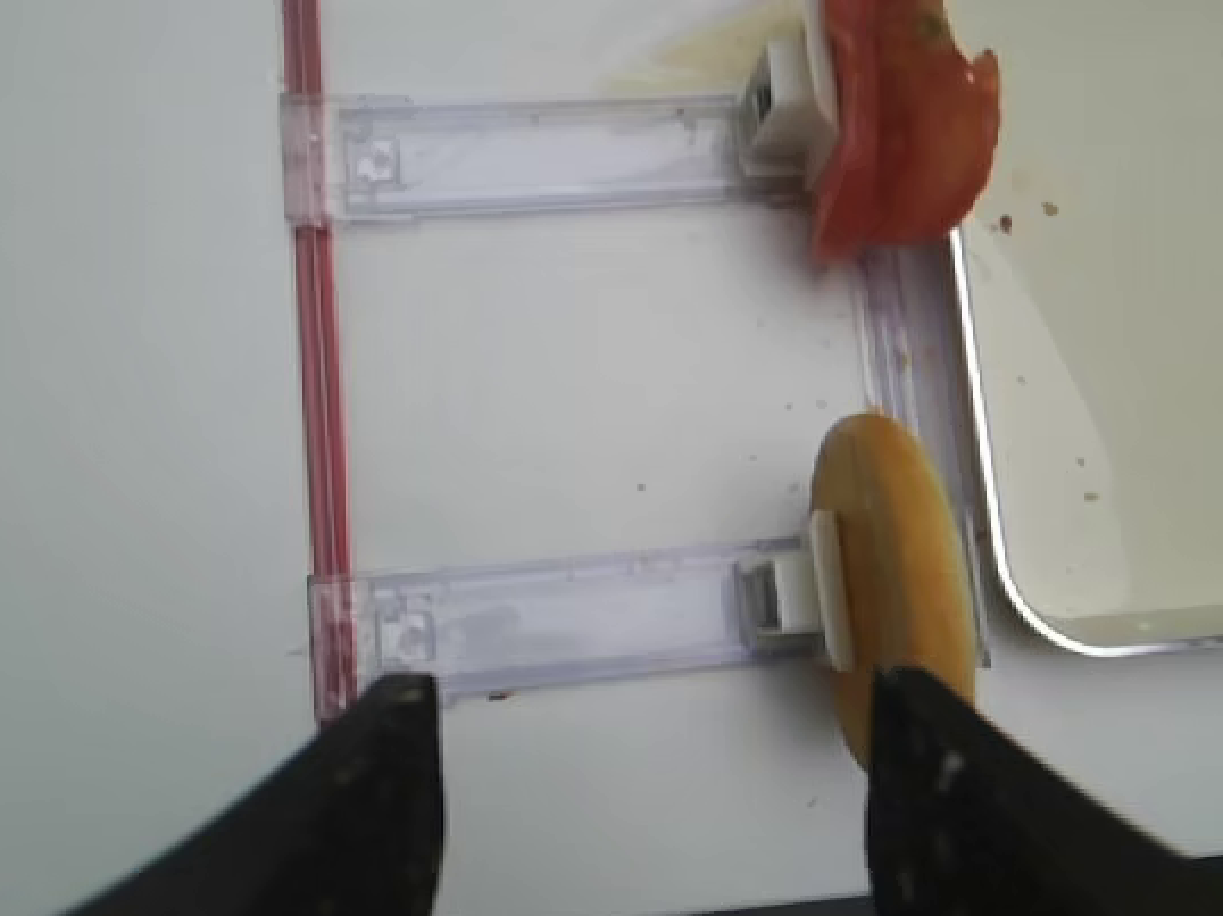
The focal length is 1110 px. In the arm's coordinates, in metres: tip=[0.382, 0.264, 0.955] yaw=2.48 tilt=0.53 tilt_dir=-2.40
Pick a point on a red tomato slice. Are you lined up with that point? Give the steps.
Red tomato slice: pixel (908, 171)
Where the gripper would land: (583, 695)
Offset right in the image ≈ 0.082 m
Offset up in the image ≈ 0.135 m
Image right, in the arm's axes = (cos(yaw), sin(yaw)) = (cos(2.48), sin(2.48)) = (-0.789, 0.614)
Image up, in the arm's axes = (-sin(yaw), cos(yaw)) = (-0.614, -0.789)
Move = offset right × image right + offset up × image up = 0.082 × (-0.789, 0.614) + 0.135 × (-0.614, -0.789) = (-0.148, -0.056) m
Goal = tip + move = (0.382, 0.264) + (-0.148, -0.056) = (0.234, 0.208) m
Length of the move = √((-0.148)² + (-0.056)²) = 0.158 m
Lined up (within 0.02 m)? 0.158 ≥ 0.02, so no
